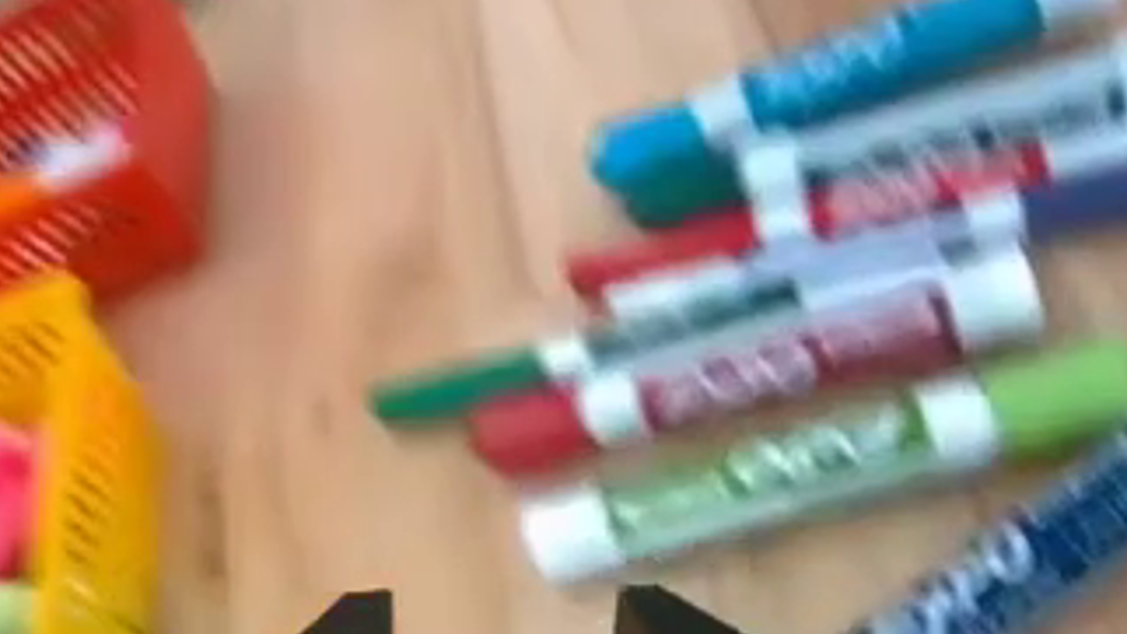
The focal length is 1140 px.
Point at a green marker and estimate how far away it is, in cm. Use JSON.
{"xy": [1020, 408], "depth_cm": 20.8}
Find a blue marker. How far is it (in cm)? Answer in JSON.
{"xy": [663, 145], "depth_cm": 27.8}
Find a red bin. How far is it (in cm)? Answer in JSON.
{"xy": [89, 64], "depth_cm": 40.2}
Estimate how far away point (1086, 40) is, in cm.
25.4
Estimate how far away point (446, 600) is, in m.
0.265
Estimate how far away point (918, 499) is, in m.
0.224
